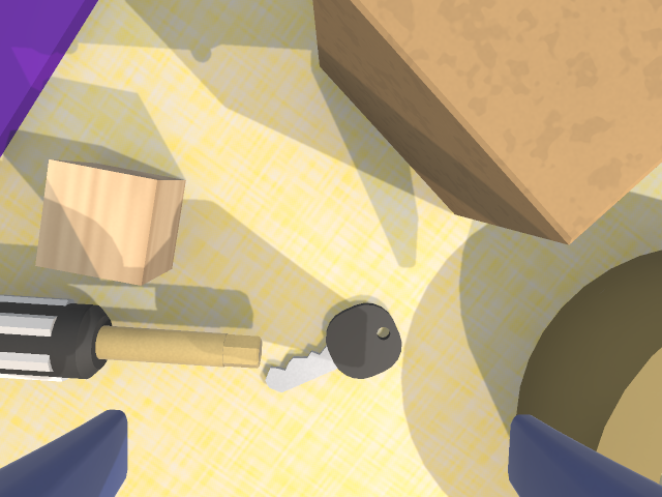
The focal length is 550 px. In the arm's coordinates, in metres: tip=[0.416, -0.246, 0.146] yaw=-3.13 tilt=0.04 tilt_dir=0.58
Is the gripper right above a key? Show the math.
Key: pixel (345, 349)
Going straight down, the gripper lands at: (323, 372)
Error right in the picture ~ 0.007 m
Error up in the picture ~ 0.008 m
Picture right, in the arm's axes = (cos(yaw), sin(yaw)) = (cos(-3.13), sin(-3.13)) = (-1.000, -0.012)
Picture up, in the arm's axes = (-sin(yaw), cos(yaw)) = (0.012, -1.000)
Move = error right * picture right + error up * picture up = 0.007 * (-1.000, -0.012) + 0.008 * (0.012, -1.000) = (-0.007, -0.008) m
Goal = tip + move = (0.416, -0.246) + (-0.007, -0.008) = (0.409, -0.254) m
Length of the move = sqrt((-0.007)**2 + (-0.008)**2) = 0.011 m
Lined up (within 0.02 m)? 0.011 < 0.02, so yes
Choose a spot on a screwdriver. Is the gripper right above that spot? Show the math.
Screwdriver: pixel (91, 340)
Going straight down, the gripper lands at: (323, 372)
Error right in the picture ~ -0.064 m
Error up in the picture ~ 0.014 m
Picture right, in the arm's axes = (cos(yaw), sin(yaw)) = (cos(-3.13), sin(-3.13)) = (-1.000, -0.012)
Picture up, in the arm's axes = (-sin(yaw), cos(yaw)) = (0.012, -1.000)
Move = error right * picture right + error up * picture up = -0.064 * (-1.000, -0.012) + 0.014 * (0.012, -1.000) = (0.064, -0.013) m
Goal = tip + move = (0.416, -0.246) + (0.064, -0.013) = (0.480, -0.259) m
Length of the move = sqrt(0.064**2 + (-0.013)**2) = 0.065 m
Lined up (within 0.02 m)? 0.065 >= 0.02, so no
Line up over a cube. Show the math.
Cube: pixel (109, 222)
Going straight down, the gripper lands at: (323, 372)
Error right in the picture ~ -0.055 m
Error up in the picture ~ 0.047 m
Picture right, in the arm's axes = (cos(yaw), sin(yaw)) = (cos(-3.13), sin(-3.13)) = (-1.000, -0.012)
Picture up, in the arm's axes = (-sin(yaw), cos(yaw)) = (0.012, -1.000)
Move = error right * picture right + error up * picture up = -0.055 * (-1.000, -0.012) + 0.047 * (0.012, -1.000) = (0.056, -0.046) m
Goal = tip + move = (0.416, -0.246) + (0.056, -0.046) = (0.472, -0.292) m
Length of the move = sqrt(0.056**2 + (-0.046)**2) = 0.072 m
Lined up to begin with (within 0.02 m)? 0.072 >= 0.02, so no
